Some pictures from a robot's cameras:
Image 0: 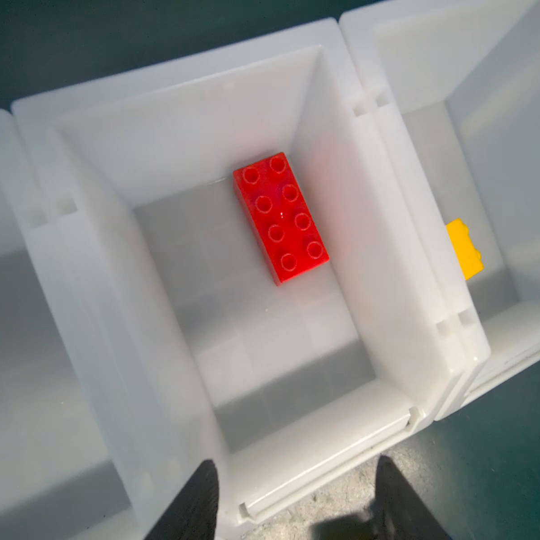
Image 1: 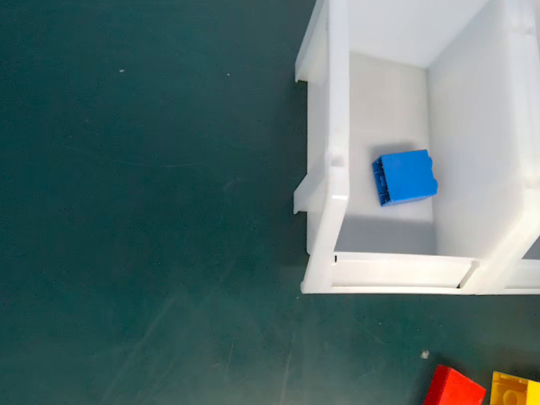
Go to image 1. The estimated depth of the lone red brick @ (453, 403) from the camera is 0.222 m.
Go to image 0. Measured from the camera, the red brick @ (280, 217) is 0.167 m away.
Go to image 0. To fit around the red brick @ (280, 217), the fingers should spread 0.032 m.
